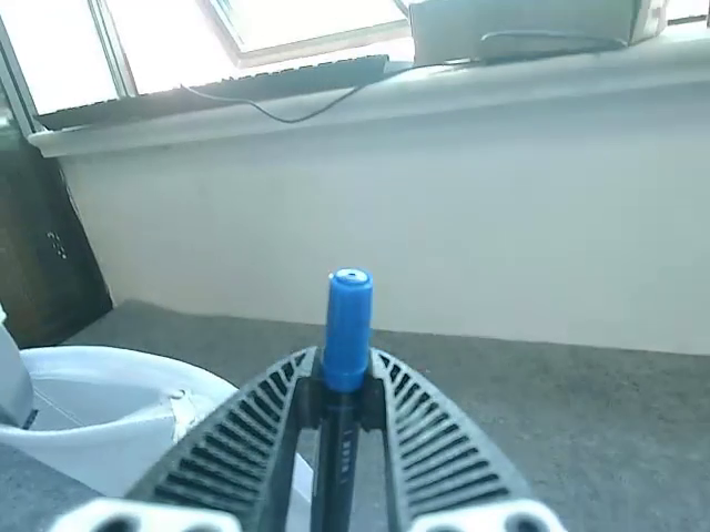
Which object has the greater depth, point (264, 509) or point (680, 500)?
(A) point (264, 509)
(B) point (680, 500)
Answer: (B) point (680, 500)
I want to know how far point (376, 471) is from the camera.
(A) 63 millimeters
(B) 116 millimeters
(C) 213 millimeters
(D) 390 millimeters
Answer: (D) 390 millimeters
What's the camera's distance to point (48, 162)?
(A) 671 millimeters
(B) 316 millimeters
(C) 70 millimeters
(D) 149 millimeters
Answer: (A) 671 millimeters
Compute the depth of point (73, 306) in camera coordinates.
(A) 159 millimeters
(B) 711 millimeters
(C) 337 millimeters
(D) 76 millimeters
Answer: (B) 711 millimeters
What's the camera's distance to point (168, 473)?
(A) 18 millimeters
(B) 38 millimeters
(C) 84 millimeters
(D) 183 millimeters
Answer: (C) 84 millimeters
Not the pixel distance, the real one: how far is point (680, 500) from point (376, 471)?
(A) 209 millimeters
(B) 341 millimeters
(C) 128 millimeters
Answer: (A) 209 millimeters
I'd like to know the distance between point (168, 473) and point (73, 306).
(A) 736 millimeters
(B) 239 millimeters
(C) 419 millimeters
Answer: (A) 736 millimeters
